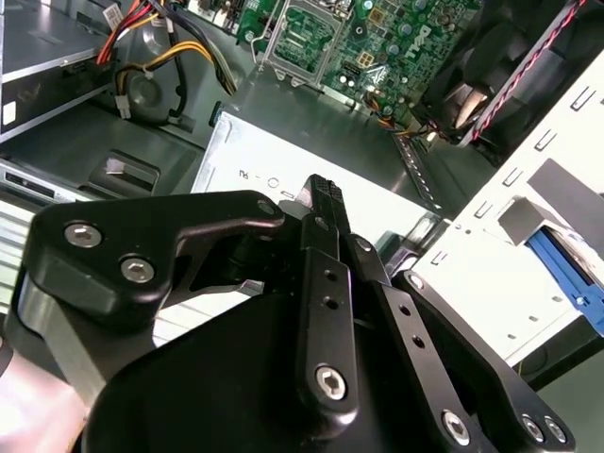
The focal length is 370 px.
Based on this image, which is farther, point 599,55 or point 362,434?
point 599,55

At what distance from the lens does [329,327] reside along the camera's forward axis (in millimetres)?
76

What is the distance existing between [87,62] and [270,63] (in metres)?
0.134

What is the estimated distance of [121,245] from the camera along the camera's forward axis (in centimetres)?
7.4

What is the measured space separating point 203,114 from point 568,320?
51.6 centimetres

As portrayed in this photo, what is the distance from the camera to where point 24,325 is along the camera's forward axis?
0.077 m

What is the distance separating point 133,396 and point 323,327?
36 mm

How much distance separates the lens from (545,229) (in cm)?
35.8

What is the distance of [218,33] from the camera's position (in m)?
0.301

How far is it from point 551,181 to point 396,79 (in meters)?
0.175

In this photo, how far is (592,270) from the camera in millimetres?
310

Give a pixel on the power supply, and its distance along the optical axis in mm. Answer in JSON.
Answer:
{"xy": [254, 165], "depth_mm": 208}

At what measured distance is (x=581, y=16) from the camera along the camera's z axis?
166 mm

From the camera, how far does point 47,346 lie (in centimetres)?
7.6

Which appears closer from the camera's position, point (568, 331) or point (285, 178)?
point (285, 178)

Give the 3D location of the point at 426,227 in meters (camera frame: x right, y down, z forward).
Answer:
(0.075, 0.002, 0.225)

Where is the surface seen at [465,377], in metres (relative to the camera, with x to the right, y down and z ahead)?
(0.043, 0.040, 0.096)

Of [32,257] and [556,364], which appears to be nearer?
[32,257]
